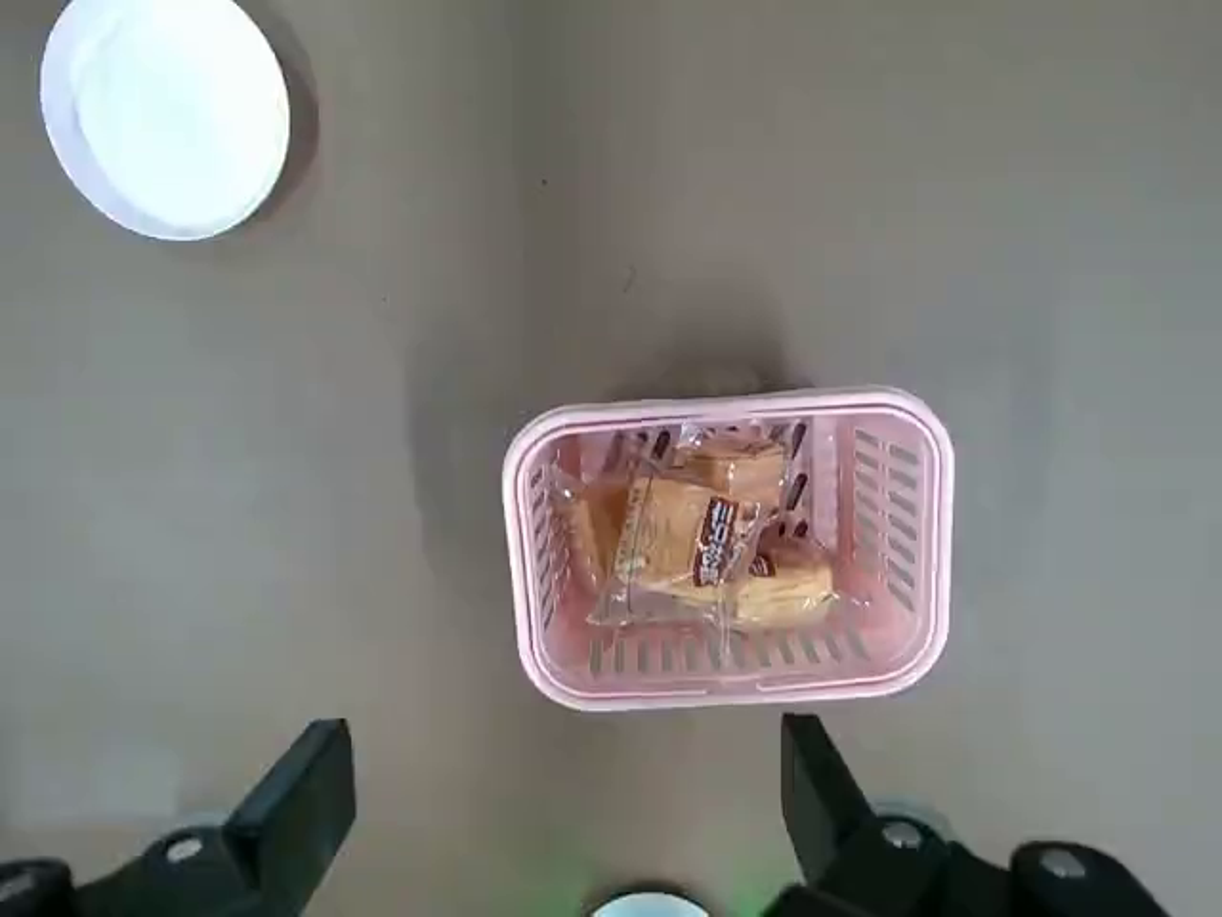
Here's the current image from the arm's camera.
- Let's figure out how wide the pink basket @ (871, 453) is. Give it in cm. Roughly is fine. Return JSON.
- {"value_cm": 19}
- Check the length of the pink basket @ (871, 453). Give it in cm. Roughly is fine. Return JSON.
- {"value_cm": 26}
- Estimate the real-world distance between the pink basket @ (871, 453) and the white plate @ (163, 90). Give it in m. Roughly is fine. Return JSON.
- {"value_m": 0.59}
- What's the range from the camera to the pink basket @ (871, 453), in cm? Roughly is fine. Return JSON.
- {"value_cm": 53}
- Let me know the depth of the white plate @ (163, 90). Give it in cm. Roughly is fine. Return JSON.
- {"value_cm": 55}
